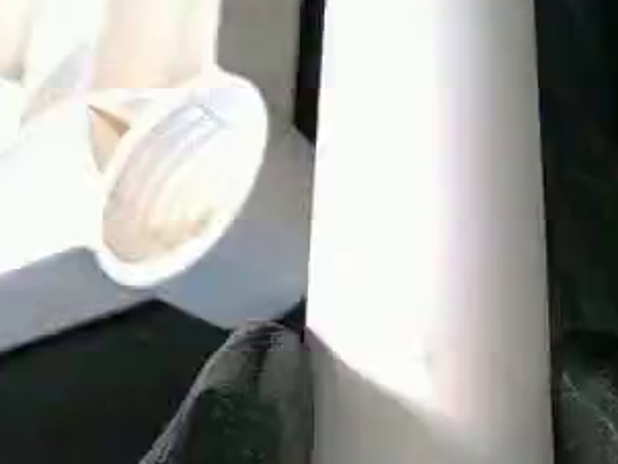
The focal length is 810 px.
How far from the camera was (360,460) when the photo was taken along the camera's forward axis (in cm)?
8.6

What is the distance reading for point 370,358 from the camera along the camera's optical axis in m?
0.090

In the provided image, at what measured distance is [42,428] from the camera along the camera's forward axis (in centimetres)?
21.1

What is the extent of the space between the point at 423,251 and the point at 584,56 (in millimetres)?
89

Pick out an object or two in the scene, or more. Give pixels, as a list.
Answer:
- open socket (171, 181)

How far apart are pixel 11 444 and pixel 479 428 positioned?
0.166m

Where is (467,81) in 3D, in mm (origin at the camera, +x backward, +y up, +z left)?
(-104, 19, -20)

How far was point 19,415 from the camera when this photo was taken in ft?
0.720

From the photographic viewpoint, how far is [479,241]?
3.71 inches

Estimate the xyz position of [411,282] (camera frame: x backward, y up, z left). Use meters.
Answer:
(-0.092, -0.006, -0.012)

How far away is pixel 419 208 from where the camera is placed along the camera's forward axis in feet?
0.314

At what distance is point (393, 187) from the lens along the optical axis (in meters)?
0.098

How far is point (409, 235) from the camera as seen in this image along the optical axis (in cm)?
9.5

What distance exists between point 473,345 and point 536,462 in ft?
0.047
